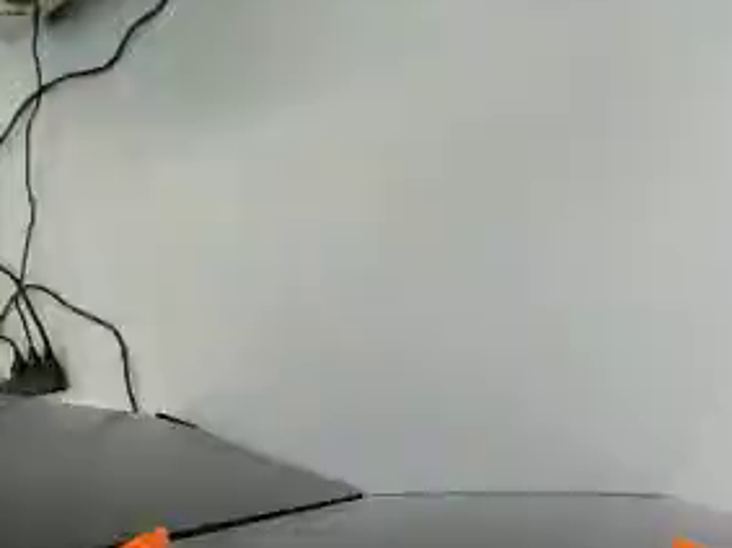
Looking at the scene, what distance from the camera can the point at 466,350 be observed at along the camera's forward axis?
1007 millimetres

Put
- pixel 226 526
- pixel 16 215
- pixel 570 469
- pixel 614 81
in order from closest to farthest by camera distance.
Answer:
pixel 226 526
pixel 570 469
pixel 614 81
pixel 16 215

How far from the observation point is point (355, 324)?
1.066m

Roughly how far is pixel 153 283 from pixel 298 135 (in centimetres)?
37.0

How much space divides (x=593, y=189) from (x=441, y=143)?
0.271m

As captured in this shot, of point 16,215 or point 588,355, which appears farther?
point 16,215

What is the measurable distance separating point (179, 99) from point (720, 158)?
0.954 metres

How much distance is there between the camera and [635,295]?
96.8 cm

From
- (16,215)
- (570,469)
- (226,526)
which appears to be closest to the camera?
(226,526)

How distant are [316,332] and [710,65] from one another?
0.782 metres

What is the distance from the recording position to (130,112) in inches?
50.90

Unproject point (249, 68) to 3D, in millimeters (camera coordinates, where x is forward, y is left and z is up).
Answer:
(1258, 206, 359)

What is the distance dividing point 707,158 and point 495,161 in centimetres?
34.0

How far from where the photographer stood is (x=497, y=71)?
3.742 ft

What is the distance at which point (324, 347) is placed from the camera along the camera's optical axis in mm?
1067

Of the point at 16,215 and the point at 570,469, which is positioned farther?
the point at 16,215

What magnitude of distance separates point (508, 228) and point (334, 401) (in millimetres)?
410

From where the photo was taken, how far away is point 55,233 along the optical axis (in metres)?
1.258

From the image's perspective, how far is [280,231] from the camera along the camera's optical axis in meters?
1.149

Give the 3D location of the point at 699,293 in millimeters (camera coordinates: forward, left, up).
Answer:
(946, -525, -28)

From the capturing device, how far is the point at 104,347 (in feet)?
3.827

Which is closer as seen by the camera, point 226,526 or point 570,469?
point 226,526

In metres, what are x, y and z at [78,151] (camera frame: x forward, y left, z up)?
(1.296, 0.534, 0.216)
